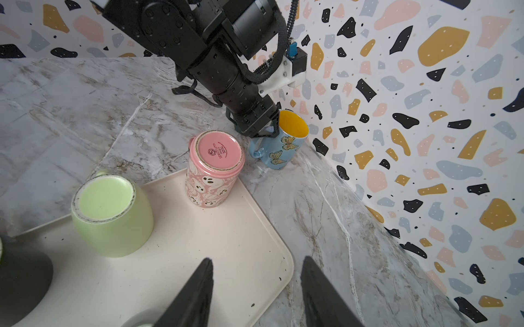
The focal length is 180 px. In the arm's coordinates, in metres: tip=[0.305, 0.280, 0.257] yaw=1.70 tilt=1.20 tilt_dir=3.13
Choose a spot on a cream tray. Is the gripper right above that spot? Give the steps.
Cream tray: at (227, 240)
Where the gripper would land: (201, 308)
Offset right in the picture ~ 0.028 m
Offset up in the picture ~ 0.091 m
Picture right, in the arm's axes = (cos(yaw), sin(yaw)) = (cos(1.70), sin(1.70)) = (-0.129, 0.992)
Picture up, in the arm's axes = (-sin(yaw), cos(yaw)) = (-0.992, -0.129)
Move = offset right * picture right + offset up * picture up = 0.028 * (-0.129, 0.992) + 0.091 * (-0.992, -0.129) = (-0.094, 0.016) m
Target = tip + move = (0.305, 0.280) + (-0.094, 0.016) = (0.211, 0.296) m
Length of the move = sqrt((-0.094)**2 + 0.016**2) = 0.095 m
Lined up (within 0.02 m)? 0.095 >= 0.02, so no
